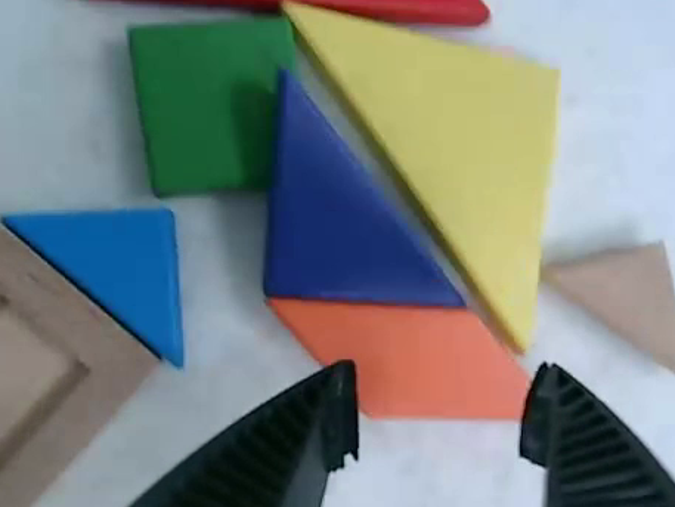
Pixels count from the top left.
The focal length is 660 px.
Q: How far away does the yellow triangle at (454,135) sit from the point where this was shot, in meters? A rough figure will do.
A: Roughly 0.16 meters
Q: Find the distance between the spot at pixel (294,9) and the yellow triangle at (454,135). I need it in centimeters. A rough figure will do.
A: Roughly 5 centimeters
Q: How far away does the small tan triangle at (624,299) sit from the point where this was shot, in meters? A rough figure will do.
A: Roughly 0.16 meters
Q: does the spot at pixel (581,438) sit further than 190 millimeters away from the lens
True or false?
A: False
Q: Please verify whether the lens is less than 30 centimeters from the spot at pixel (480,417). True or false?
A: True
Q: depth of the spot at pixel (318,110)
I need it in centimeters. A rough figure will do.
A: Roughly 15 centimeters
